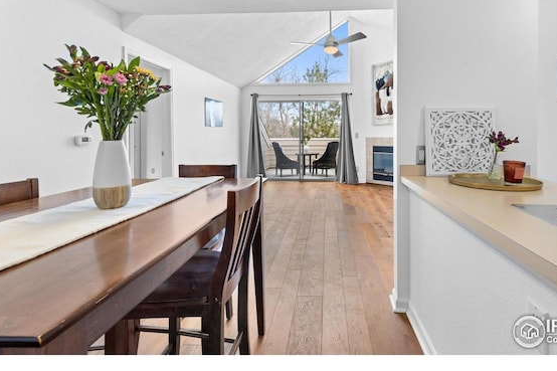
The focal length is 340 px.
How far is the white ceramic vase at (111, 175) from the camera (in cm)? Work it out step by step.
Opposite edges: (112, 140), (111, 209)
True span ≈ 27.2 cm
Apparent span = √((112 − 111)² + (209 − 140)²) = 69 px
Distance from the camera = focal length × true span ÷ apparent span = 340 × 27.2 ÷ 69 = 134.0 cm
